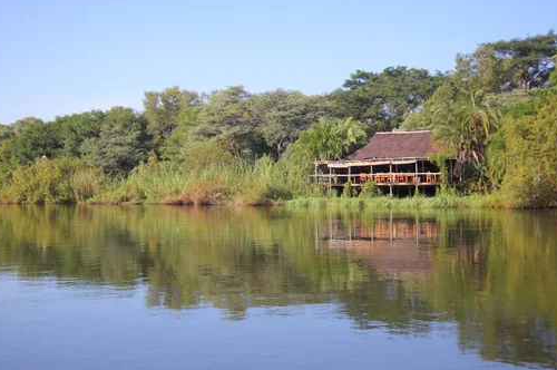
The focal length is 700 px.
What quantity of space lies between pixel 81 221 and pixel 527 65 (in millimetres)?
34879

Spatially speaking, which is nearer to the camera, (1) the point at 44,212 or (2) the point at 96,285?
(2) the point at 96,285

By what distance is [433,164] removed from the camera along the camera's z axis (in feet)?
135

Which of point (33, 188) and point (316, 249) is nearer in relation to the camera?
point (316, 249)

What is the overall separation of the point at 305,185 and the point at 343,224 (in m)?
16.5

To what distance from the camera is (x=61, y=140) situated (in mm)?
61113

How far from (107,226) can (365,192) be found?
17.1 metres

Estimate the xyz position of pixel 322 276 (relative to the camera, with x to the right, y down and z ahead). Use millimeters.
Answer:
(843, 1759, 13360)

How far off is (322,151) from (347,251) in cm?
2767

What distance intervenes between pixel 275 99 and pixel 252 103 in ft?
6.35

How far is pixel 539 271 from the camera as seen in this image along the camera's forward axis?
1332cm

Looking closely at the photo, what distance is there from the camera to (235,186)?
4289cm

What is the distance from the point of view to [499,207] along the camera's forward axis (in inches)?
1330

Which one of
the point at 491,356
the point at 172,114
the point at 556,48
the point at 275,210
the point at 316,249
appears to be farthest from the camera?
the point at 172,114

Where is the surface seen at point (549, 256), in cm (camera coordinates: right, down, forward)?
(601, 159, 1531)

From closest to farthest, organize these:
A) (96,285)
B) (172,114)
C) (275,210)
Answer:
(96,285) → (275,210) → (172,114)

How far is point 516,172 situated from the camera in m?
32.3

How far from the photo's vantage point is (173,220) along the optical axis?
30.4 m

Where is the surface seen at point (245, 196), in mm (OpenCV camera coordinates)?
(-1957, 697, 41724)

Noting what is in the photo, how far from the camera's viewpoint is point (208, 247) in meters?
18.6

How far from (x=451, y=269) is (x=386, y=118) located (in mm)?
42958

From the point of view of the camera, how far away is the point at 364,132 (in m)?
46.7

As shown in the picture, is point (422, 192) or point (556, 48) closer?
point (422, 192)
